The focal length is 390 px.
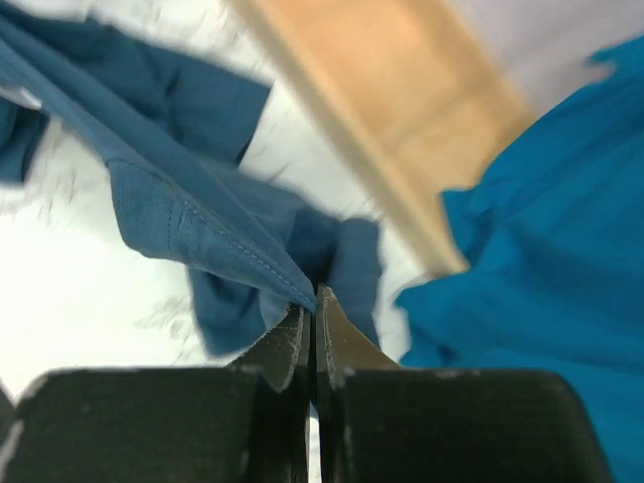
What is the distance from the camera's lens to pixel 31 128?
0.368 m

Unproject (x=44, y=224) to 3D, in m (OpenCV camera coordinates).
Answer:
(-0.256, -0.016, 0.362)

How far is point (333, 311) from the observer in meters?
0.115

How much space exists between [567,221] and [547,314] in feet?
0.330

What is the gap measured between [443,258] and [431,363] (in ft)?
0.371

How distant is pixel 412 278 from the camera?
460 mm

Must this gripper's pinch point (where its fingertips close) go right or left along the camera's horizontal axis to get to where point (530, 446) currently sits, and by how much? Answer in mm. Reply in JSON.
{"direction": "right", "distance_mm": 18}

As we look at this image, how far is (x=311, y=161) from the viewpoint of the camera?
0.452m

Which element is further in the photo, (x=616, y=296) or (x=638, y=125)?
(x=638, y=125)

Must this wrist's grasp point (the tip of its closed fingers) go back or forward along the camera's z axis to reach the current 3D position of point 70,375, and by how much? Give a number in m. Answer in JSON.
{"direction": "back", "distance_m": 0.114}

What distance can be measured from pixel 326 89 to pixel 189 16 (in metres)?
0.184

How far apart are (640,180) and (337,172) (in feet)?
0.923

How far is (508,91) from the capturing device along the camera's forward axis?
0.498 m

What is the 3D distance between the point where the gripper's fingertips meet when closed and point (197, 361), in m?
0.273

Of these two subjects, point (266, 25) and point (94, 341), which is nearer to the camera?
point (94, 341)

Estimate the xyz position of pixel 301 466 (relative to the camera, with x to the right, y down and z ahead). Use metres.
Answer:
(-0.004, 0.042, 0.074)

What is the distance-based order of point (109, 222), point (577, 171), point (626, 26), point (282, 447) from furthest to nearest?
point (626, 26) → point (577, 171) → point (109, 222) → point (282, 447)

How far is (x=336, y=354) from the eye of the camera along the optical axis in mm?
84

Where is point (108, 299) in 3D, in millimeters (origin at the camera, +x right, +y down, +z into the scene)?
(-198, 53, 365)

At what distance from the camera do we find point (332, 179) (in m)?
0.455

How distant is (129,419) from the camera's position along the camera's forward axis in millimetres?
32

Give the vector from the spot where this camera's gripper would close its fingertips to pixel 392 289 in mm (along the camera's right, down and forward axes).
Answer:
(85, 33, 301)

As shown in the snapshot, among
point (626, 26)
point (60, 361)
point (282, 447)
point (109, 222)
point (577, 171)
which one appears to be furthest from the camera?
point (626, 26)

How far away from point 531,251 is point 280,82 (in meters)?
0.332

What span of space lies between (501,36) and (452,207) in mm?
281

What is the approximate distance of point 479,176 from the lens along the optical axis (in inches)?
20.11

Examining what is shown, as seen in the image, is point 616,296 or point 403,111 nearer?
point 616,296
